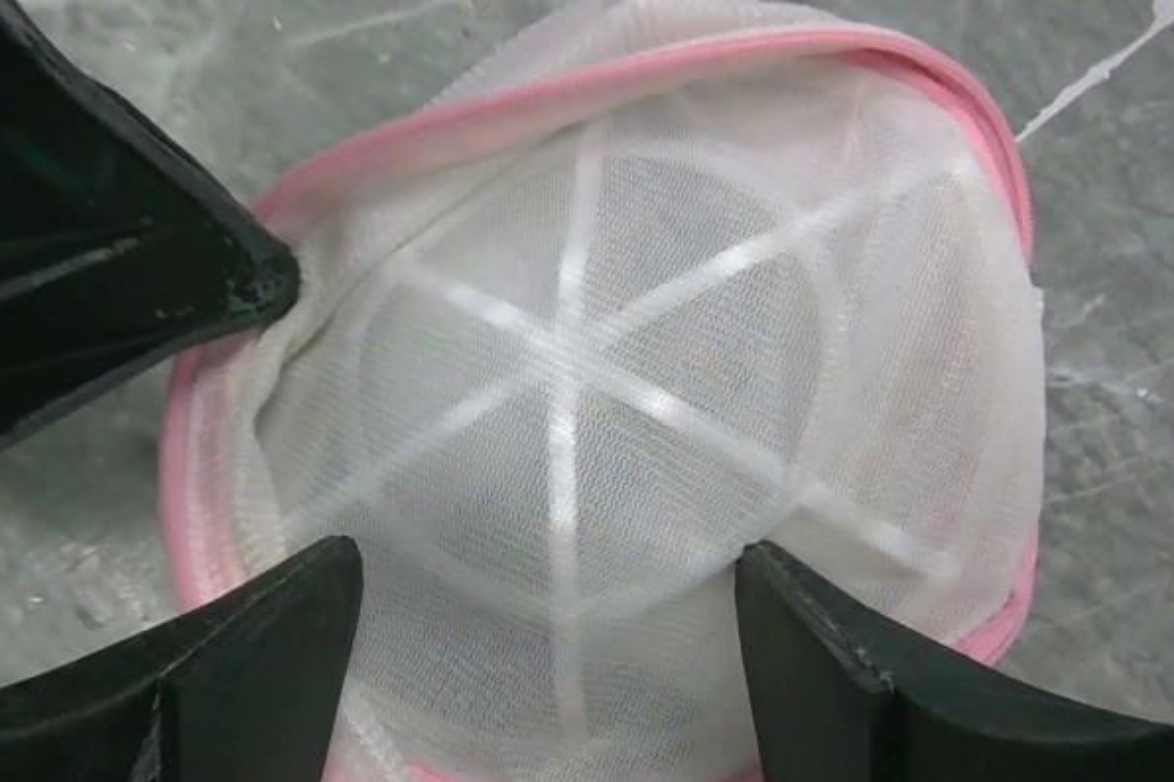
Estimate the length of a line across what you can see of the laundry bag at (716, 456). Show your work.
True size ≈ 15.8 cm
Opposite edges: (162, 456), (1041, 456)
Size in pixels = 1041 - 162 = 879 px
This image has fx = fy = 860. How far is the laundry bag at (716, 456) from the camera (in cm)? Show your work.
Depth = focal length · true size / size in pixels = 860 · 15.8 / 879 = 15.5 cm
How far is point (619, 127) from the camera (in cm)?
15.2
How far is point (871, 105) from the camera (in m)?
0.147
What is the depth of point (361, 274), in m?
0.163
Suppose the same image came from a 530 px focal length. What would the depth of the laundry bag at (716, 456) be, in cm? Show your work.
Depth = focal length · true size / size in pixels = 530 · 15.8 / 879 = 9.5 cm
